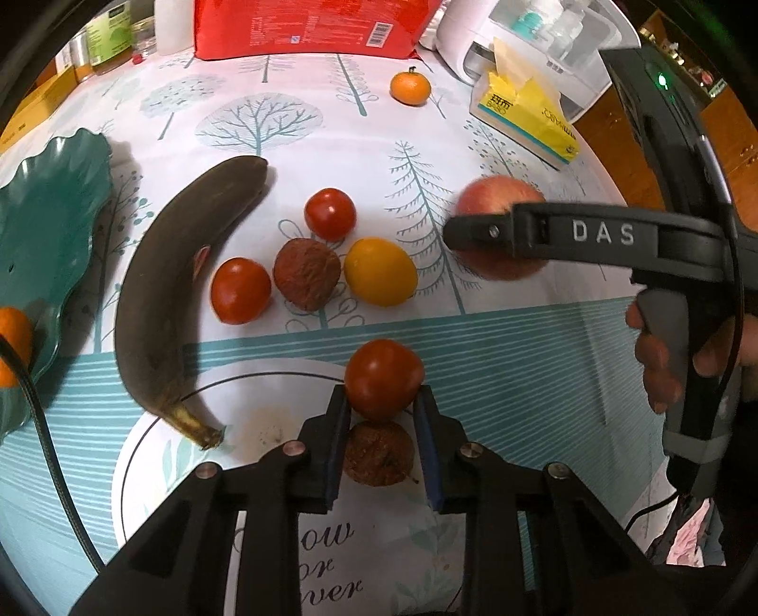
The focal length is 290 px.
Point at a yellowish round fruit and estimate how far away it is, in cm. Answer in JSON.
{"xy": [380, 272], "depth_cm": 13.0}
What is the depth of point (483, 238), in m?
0.128
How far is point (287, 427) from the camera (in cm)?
12.1
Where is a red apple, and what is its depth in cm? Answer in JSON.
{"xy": [496, 193], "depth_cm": 13.4}
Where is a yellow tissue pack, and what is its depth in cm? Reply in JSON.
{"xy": [511, 99], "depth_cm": 22.1}
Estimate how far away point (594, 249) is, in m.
0.071
